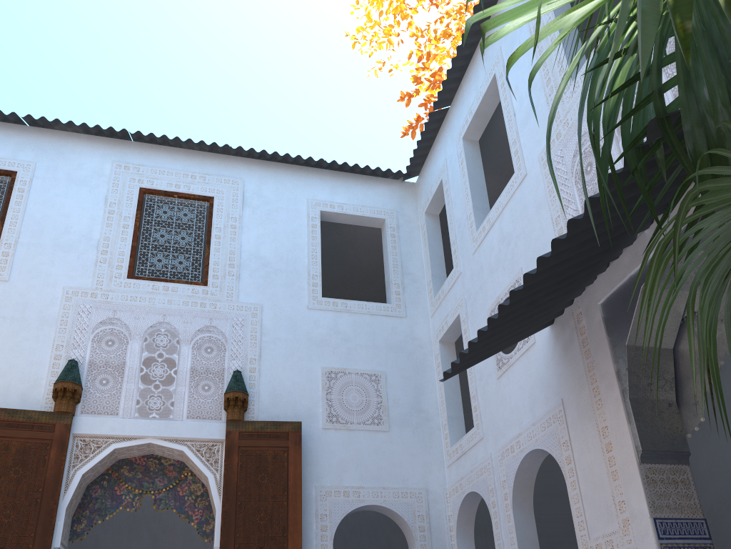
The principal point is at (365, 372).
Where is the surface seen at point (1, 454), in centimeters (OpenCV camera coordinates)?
(-247, 55, 424)

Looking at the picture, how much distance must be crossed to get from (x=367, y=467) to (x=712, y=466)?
3995 mm

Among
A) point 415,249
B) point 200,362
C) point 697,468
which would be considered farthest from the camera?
point 697,468

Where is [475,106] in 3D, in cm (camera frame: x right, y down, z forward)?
(88, -213, 500)

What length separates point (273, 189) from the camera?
234 inches

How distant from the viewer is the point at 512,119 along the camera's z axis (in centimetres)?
433

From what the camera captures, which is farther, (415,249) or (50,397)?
(415,249)

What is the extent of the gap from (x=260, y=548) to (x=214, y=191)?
327 centimetres

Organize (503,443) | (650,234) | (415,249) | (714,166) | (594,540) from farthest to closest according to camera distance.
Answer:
1. (415,249)
2. (503,443)
3. (594,540)
4. (650,234)
5. (714,166)

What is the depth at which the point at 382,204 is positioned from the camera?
620 cm

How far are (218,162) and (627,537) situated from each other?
4.85m

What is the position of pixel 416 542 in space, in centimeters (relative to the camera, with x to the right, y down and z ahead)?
(39, 129, 480)

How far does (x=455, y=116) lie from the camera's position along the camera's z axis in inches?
214

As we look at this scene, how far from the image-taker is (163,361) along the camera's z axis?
16.2 feet

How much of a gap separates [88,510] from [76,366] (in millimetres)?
1069

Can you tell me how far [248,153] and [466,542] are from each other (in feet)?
13.4

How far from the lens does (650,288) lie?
160 cm

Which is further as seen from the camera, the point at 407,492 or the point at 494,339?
the point at 407,492

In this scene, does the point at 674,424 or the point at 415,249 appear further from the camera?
the point at 415,249

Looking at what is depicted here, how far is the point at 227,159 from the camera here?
597cm

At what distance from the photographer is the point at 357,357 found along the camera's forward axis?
538 cm

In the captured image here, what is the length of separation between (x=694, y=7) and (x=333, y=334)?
3966 mm

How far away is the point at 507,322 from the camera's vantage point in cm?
298
